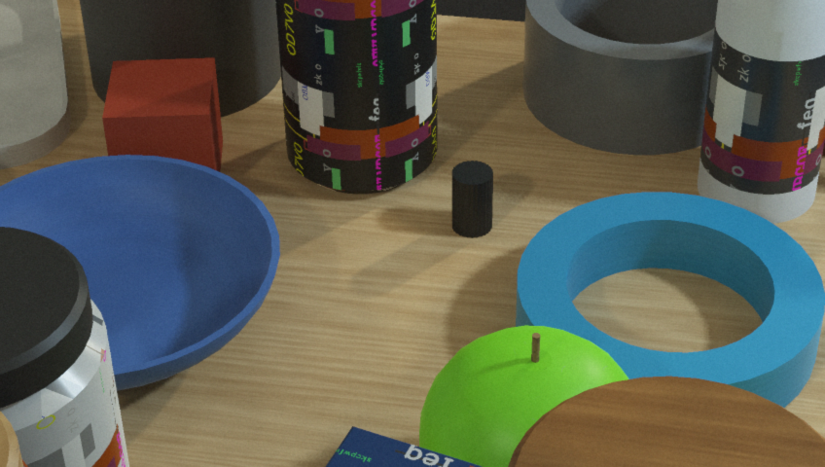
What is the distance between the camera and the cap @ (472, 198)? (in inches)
26.0 inches

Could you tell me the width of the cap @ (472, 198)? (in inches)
0.6 inches

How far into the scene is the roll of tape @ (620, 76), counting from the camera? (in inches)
27.3 inches

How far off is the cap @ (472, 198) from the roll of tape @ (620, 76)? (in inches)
3.5 inches

